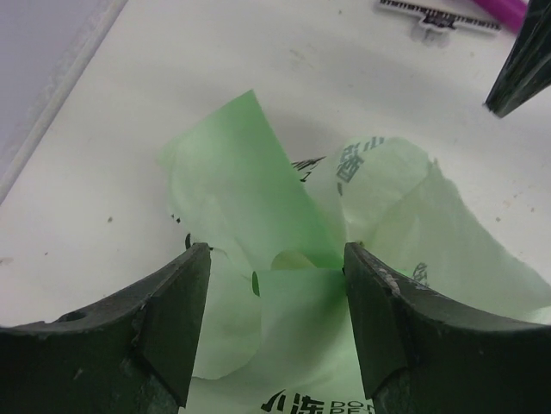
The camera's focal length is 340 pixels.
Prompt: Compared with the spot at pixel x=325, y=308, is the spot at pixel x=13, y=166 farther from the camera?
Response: Yes.

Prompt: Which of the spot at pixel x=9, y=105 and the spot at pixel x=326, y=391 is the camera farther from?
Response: The spot at pixel x=9, y=105.

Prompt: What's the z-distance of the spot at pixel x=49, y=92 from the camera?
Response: 38.9 centimetres.

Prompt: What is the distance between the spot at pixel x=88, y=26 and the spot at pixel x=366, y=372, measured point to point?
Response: 47.3 centimetres.

